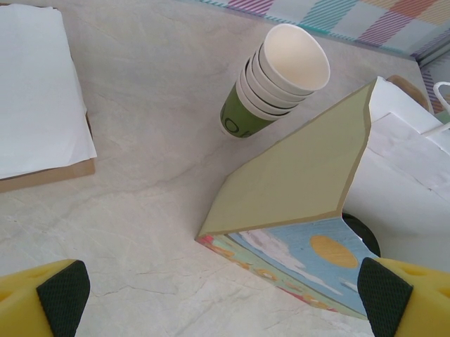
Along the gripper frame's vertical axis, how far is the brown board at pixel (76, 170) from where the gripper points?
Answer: Down by 6.8 cm
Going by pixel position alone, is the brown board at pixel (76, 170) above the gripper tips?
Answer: Yes
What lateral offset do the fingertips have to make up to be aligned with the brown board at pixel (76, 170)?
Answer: Left by 16.7 cm
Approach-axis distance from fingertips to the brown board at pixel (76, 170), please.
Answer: 21.6 cm
